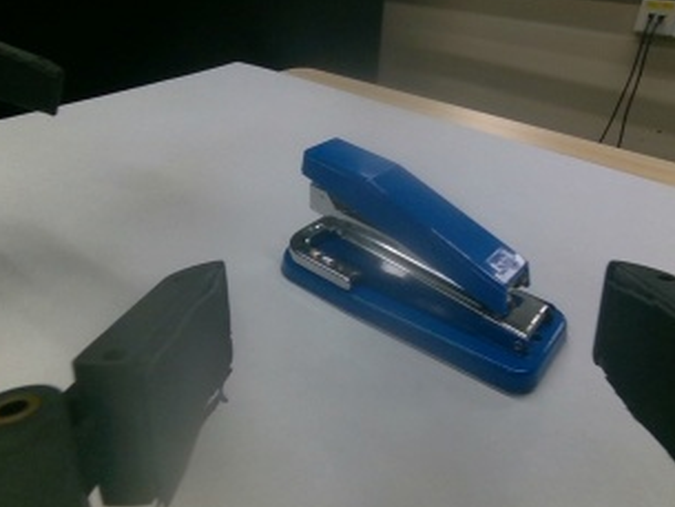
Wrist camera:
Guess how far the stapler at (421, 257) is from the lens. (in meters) About 0.20 meters
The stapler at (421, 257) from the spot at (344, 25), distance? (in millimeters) About 1079 millimeters
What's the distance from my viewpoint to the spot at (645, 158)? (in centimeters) About 40 centimeters
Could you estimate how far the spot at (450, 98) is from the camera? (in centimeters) About 152 centimeters
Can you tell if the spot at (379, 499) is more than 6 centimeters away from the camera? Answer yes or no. Yes
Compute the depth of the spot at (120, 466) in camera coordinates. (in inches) About 3 inches
